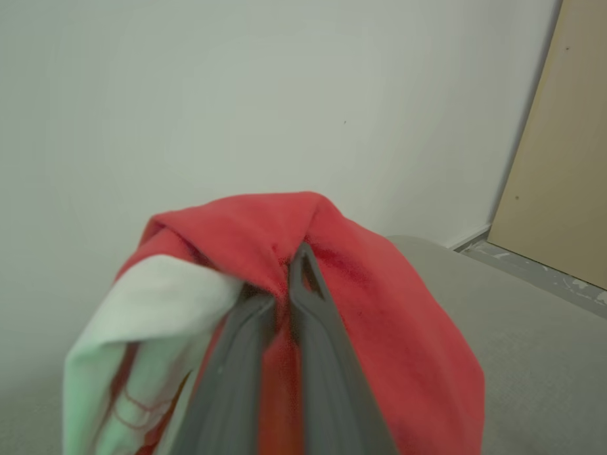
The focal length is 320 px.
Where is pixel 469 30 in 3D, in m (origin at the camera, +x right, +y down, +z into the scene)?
(0.425, -0.506, 0.853)

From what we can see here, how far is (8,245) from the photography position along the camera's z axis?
0.36 meters

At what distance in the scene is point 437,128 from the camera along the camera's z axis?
91.6 centimetres

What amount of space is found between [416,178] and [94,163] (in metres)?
0.80

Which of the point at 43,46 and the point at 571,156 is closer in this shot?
the point at 43,46

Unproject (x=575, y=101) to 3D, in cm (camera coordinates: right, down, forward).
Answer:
(89.6, -41.6, 109.7)

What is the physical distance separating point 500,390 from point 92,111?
570 millimetres

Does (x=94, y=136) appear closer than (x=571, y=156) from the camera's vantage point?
Yes

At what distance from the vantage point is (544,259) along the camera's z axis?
1.31m

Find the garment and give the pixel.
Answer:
(383, 308)

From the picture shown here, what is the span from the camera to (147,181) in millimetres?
452

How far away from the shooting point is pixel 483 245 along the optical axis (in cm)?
137.7

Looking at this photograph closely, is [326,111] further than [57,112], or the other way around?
[326,111]

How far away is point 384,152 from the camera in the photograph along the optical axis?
2.622ft

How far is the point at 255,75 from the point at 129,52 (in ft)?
0.62

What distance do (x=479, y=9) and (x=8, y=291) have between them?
1.16 m

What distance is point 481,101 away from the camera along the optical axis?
1.03m

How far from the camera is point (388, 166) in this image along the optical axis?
2.720ft
